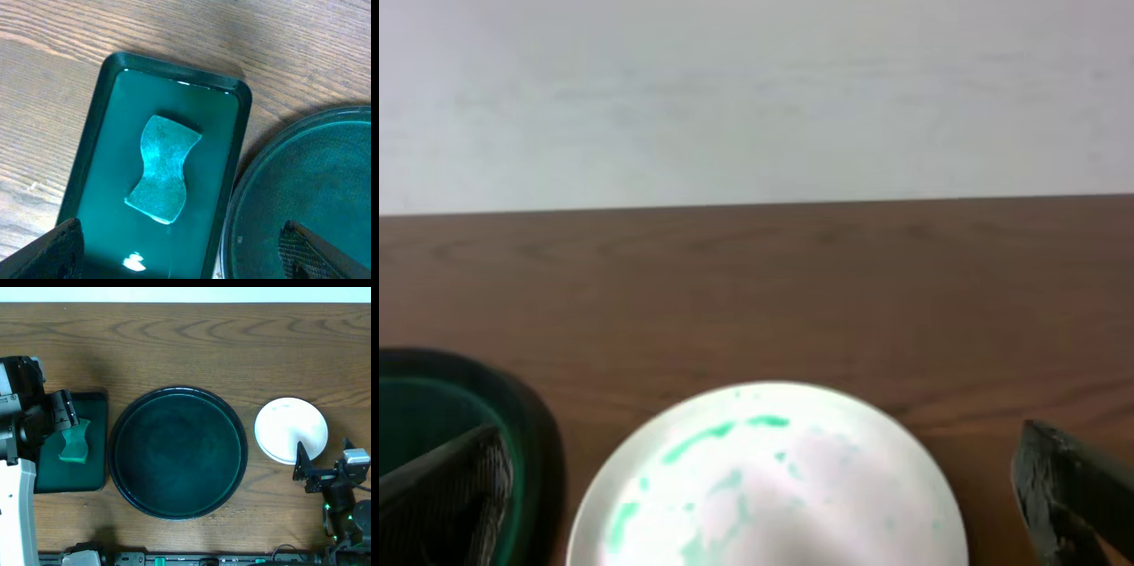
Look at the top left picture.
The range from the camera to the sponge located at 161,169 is 12.7 inches.
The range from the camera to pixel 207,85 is 14.1 inches.
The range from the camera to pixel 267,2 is 15.1 inches.
